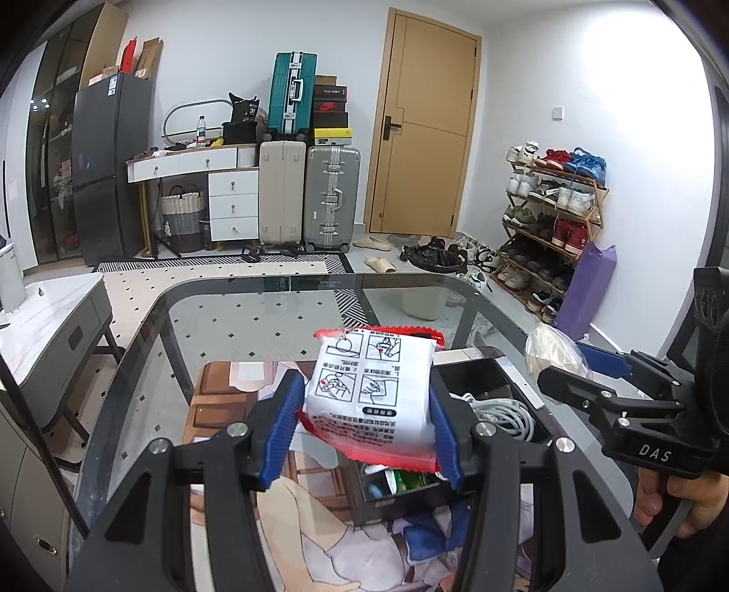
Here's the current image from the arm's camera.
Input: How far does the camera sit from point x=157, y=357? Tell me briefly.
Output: 32 centimetres, roughly.
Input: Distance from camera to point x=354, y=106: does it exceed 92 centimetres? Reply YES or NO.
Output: YES.
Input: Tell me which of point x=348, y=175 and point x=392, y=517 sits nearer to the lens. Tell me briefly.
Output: It looks like point x=392, y=517 is nearer.
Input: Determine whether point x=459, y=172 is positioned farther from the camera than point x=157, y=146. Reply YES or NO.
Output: YES.
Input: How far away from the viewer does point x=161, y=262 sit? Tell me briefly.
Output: Around 142 centimetres.
